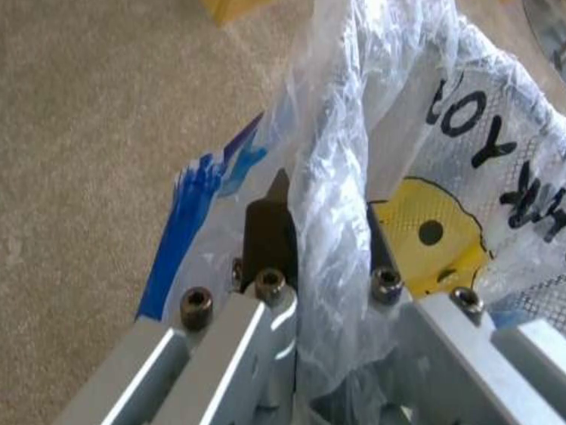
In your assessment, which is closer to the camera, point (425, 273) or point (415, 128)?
point (415, 128)

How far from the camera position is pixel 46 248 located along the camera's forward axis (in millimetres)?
398

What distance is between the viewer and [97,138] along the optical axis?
46.7 centimetres

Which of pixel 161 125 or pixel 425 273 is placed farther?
pixel 161 125

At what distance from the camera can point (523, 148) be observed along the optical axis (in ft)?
0.667

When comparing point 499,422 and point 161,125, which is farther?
point 161,125

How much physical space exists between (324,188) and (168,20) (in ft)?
1.849

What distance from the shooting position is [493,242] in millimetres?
232

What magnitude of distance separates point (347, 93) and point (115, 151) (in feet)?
1.408

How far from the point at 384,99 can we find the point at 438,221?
9.8 cm

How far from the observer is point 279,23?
2.379ft

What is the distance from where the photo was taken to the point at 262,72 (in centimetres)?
65.6

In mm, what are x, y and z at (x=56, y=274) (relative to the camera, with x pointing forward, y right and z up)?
(395, -247, -51)

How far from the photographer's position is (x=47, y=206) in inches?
16.23

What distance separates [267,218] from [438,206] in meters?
0.149

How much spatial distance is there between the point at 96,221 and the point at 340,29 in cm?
39.7

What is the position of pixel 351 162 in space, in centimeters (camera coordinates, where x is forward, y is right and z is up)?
(11.5, 2.1, 1.2)

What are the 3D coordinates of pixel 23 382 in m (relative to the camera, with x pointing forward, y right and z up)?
(0.352, -0.253, -0.124)

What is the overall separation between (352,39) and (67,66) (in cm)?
48.3

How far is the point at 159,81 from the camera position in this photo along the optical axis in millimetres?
539

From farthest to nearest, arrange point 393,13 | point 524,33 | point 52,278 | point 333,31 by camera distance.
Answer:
point 524,33, point 52,278, point 393,13, point 333,31

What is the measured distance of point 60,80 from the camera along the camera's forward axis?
0.468 meters

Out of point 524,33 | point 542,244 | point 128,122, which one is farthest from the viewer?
point 524,33
